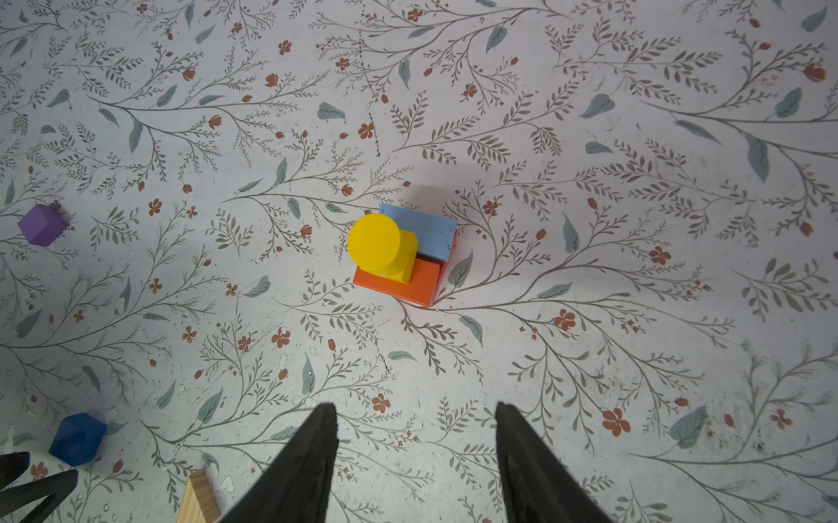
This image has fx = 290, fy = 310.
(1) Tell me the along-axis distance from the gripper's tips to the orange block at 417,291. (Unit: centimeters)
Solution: about 11.5 cm
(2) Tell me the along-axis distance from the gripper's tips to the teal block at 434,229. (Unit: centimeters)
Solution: about 14.0 cm
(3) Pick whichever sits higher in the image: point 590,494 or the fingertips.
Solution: the fingertips
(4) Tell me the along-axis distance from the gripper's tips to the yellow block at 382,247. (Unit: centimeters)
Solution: about 7.9 cm
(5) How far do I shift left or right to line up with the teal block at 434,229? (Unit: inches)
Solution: right: 0.7 in
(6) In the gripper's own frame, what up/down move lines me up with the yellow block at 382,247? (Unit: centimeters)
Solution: up: 2.0 cm
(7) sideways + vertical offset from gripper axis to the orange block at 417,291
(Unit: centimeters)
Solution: right: 0.3 cm and down: 3.0 cm
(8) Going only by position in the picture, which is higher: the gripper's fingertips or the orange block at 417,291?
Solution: the orange block at 417,291
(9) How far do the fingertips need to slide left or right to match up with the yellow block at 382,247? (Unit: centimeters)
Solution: left: 1.6 cm
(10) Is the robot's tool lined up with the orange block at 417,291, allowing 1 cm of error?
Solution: no
